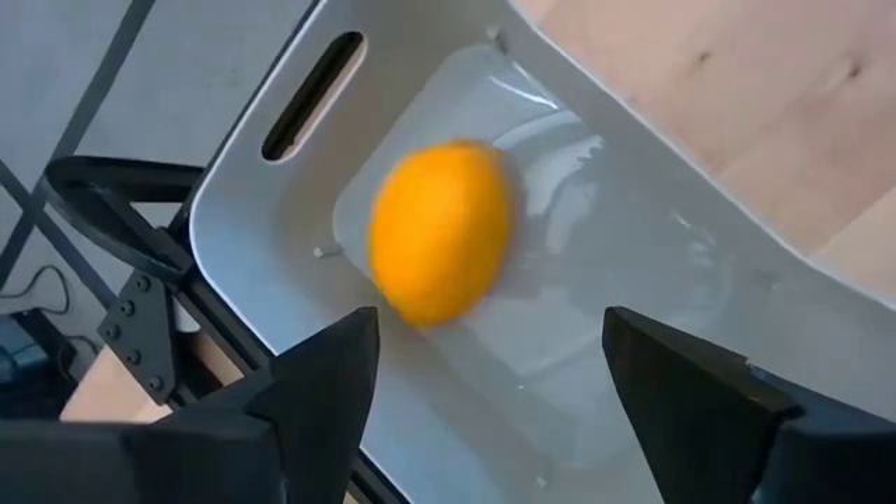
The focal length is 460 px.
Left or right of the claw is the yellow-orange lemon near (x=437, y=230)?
left
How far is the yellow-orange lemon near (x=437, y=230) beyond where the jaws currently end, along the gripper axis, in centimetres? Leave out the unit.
6.5
